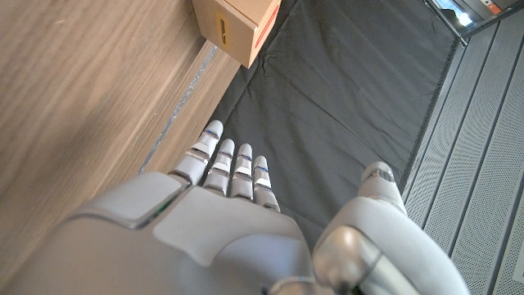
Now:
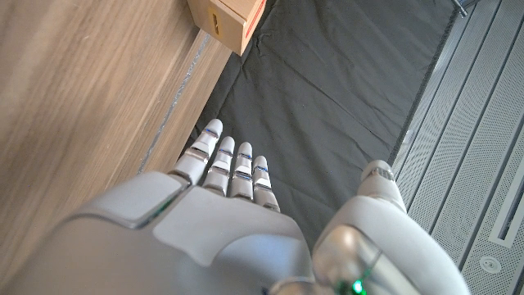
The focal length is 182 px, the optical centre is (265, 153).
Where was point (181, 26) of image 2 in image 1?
[185, 34]
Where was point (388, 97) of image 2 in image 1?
[395, 121]
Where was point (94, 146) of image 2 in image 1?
[67, 160]
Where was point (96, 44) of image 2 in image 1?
[74, 34]
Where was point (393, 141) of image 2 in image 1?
[402, 165]
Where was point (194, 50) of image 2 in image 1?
[198, 62]
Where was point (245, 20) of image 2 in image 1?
[256, 25]
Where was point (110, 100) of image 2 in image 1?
[93, 106]
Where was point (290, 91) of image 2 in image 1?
[295, 111]
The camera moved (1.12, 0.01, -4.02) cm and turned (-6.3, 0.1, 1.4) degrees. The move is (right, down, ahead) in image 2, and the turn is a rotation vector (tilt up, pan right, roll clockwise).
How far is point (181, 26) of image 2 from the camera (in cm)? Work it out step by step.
In image 1: (185, 34)
Lens distortion: small, but non-square pixels can throw off triangulation
Estimated depth ≈ 26.7 cm
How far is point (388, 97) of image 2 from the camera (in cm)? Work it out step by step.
In image 1: (395, 121)
Lens distortion: small
With the camera's turn undone = (395, 121) rotated by (6.3, -0.1, -1.4) degrees = (397, 97)
Disparity in x = 397 - 388 = 9 px, too small to triangulate
Estimated depth ≈ 85.4 cm
